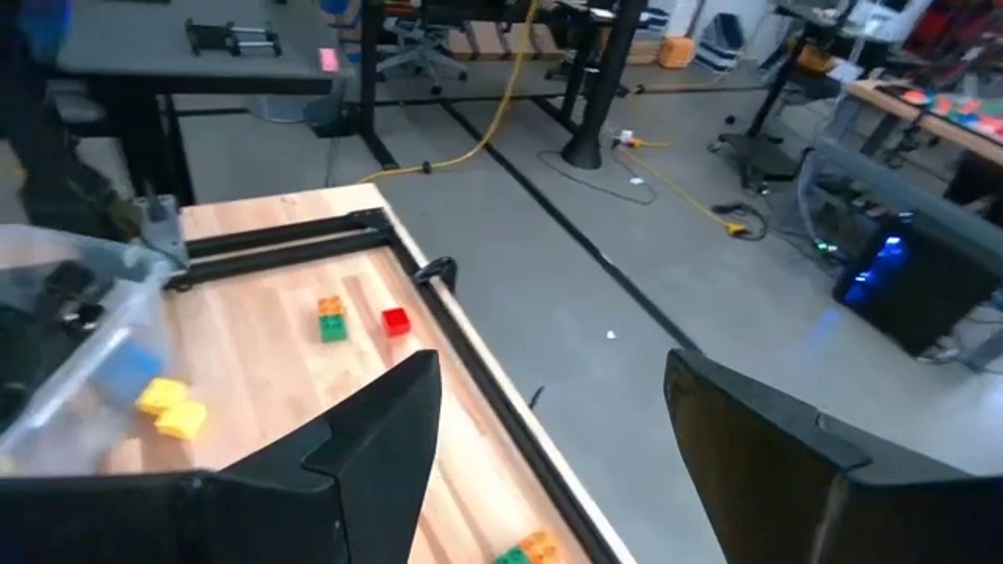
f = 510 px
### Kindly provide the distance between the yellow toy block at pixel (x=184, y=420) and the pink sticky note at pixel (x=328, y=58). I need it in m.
roughly 0.732 m

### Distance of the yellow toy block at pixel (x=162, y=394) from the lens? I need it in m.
roughly 0.535 m

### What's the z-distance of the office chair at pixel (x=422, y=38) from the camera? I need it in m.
roughly 3.381 m

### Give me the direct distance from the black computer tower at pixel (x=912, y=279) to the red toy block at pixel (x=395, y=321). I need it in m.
roughly 2.515 m

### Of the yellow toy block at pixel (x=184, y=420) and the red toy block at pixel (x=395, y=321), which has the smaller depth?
the yellow toy block

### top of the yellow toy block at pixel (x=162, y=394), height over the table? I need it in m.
roughly 0.033 m

